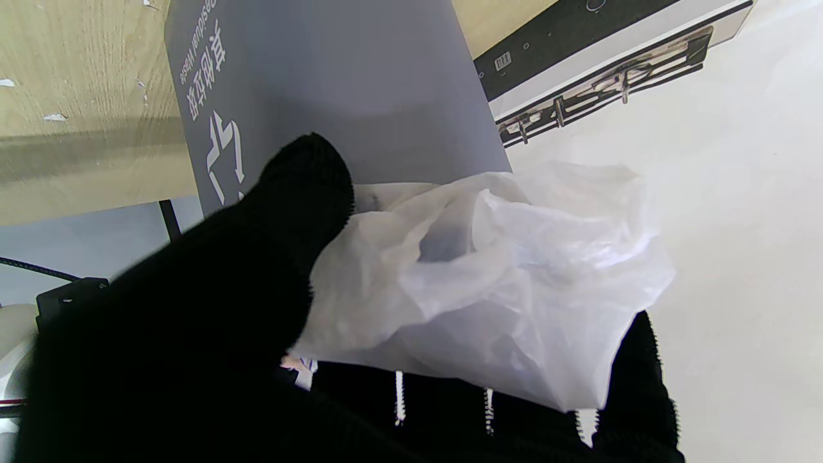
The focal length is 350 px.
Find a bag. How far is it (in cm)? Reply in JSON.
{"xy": [487, 275], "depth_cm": 8.1}
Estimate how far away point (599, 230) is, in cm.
8.8
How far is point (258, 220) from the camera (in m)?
0.07
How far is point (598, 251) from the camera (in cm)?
8.8
